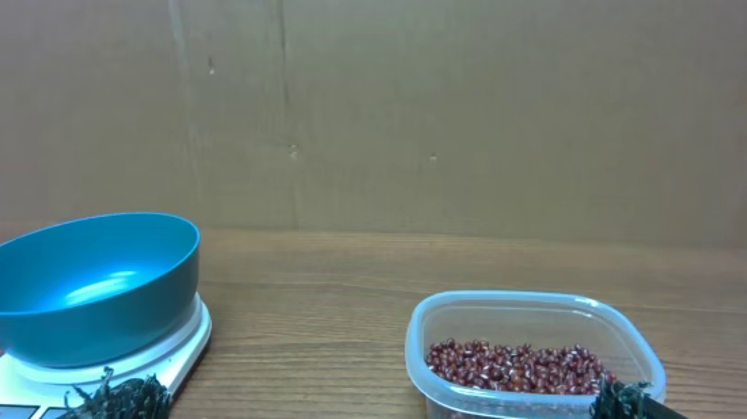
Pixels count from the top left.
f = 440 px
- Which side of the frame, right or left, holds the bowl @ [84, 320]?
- left
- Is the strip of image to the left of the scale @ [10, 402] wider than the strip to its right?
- no
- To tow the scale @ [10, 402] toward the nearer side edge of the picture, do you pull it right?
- no
